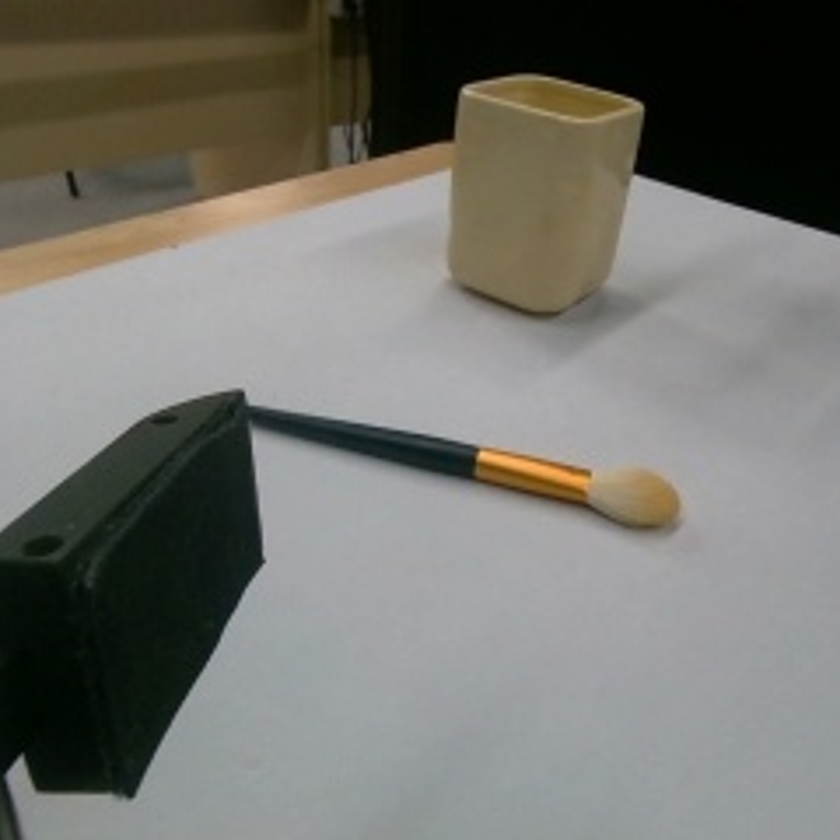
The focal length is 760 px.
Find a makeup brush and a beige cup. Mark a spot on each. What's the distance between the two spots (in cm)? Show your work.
Makeup brush: pixel (628, 491), depth ~ 29.3 cm
Beige cup: pixel (547, 131), depth ~ 37.4 cm
Difference across the image ~ 17.2 cm
Depth difference = 37.4 - 29.3 = 8.1 cm
Straight-line distance = sqrt(difference across the image**2 + depth difference**2) = sqrt(17.2**2 + 8.1**2) = 19.0 cm
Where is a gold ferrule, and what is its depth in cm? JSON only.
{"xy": [551, 481], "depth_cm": 30.1}
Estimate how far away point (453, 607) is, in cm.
25.5
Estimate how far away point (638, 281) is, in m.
0.489
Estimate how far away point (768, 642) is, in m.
0.258
